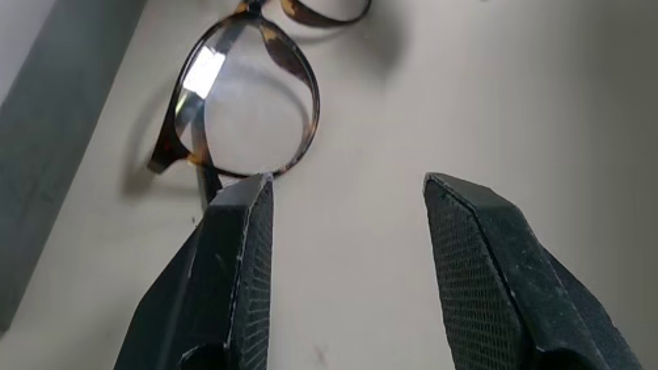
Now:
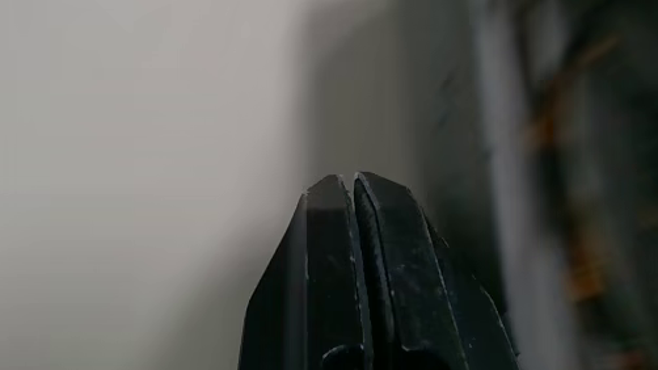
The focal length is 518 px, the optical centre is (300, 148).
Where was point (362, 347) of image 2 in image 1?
on the gripper
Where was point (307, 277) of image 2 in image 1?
on the gripper
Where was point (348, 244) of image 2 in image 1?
on the gripper
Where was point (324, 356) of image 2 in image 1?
on the gripper
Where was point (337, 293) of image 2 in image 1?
on the gripper
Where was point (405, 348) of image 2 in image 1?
on the gripper
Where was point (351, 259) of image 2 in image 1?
on the gripper
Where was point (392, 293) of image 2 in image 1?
on the gripper
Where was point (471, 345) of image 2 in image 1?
on the gripper
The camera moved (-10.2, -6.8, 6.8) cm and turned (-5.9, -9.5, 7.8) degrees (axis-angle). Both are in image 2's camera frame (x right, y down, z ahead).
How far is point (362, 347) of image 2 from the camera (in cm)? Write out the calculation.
In image 1: it moves with the camera, so can't triangulate
Depth by eye ~ 5.7 cm
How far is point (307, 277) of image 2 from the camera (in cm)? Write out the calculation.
In image 1: it moves with the camera, so can't triangulate
Depth by eye ~ 6.5 cm
